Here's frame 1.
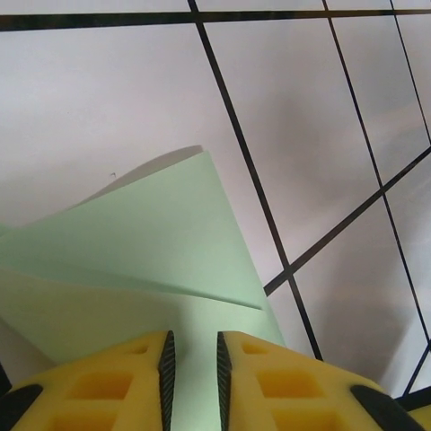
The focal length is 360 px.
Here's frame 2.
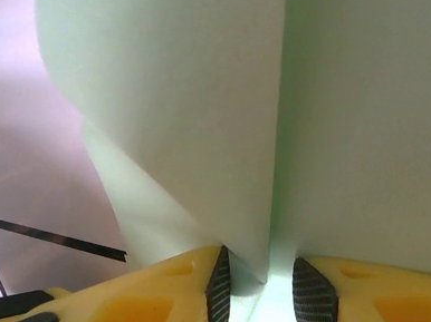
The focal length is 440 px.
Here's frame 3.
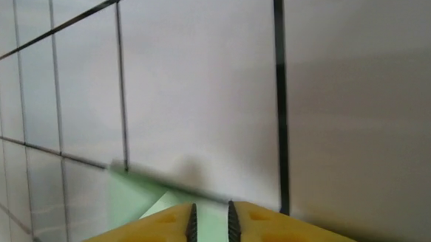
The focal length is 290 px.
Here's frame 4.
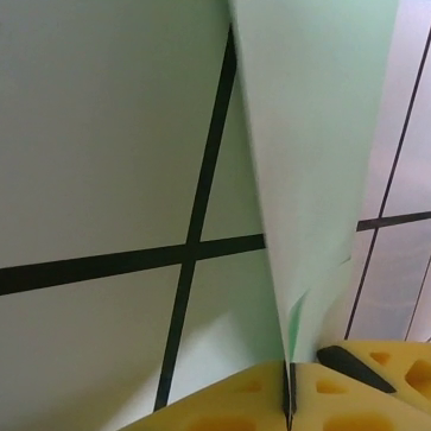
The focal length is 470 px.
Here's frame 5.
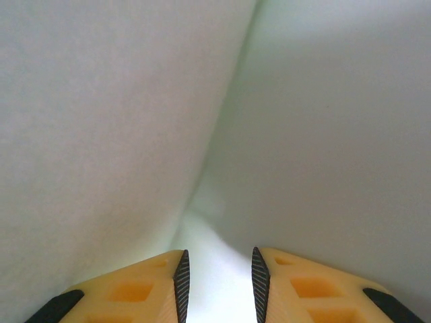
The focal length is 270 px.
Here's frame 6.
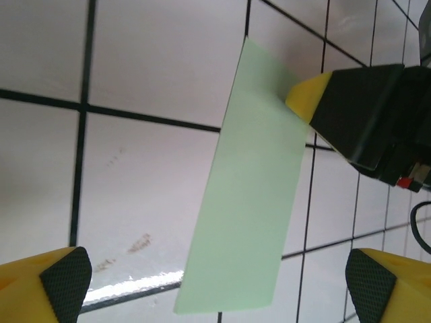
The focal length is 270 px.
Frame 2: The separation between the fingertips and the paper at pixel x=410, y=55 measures 5.5 cm.
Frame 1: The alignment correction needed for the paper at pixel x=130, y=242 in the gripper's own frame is 1.8 cm left and 2.3 cm up.
